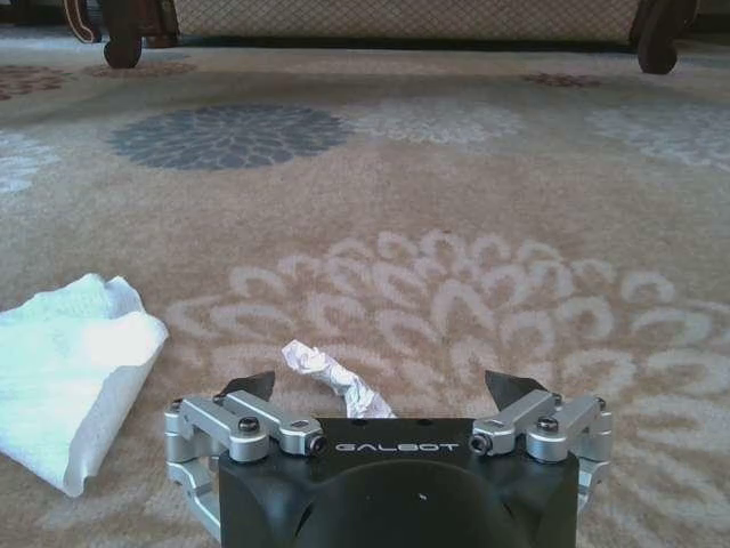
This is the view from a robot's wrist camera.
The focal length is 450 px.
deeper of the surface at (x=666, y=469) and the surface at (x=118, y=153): The surface at (x=118, y=153).
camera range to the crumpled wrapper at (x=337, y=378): 24 centimetres.
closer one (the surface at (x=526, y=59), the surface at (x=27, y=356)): The surface at (x=27, y=356).
